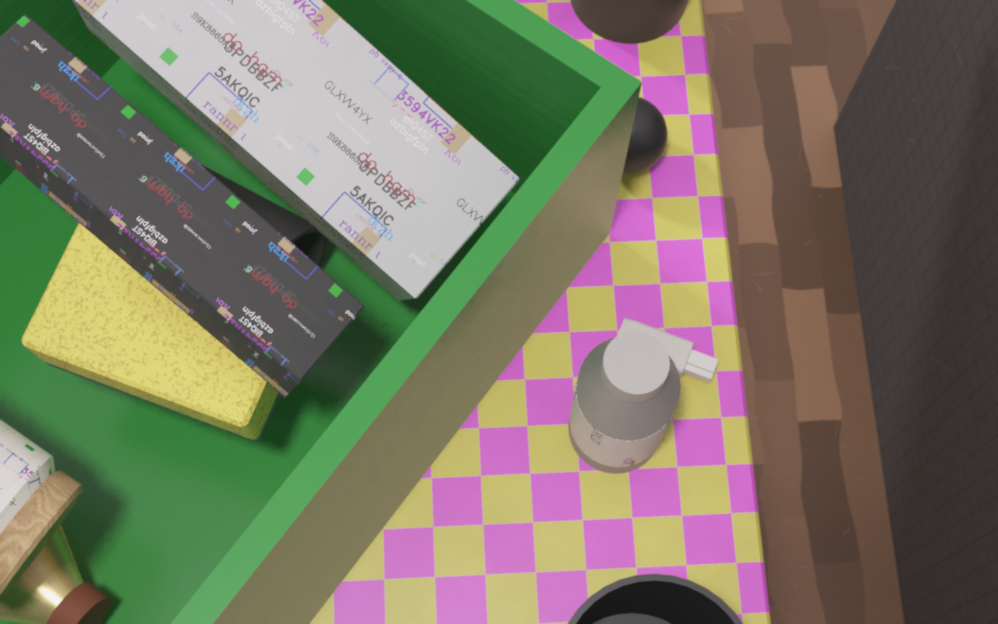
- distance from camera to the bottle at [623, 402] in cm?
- It's 66 centimetres away.
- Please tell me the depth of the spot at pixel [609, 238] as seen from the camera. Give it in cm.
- About 79 centimetres.
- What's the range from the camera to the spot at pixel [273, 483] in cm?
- I'd estimate 74 centimetres.
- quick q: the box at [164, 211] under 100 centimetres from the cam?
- Yes.
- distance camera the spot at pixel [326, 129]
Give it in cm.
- Approximately 65 centimetres.
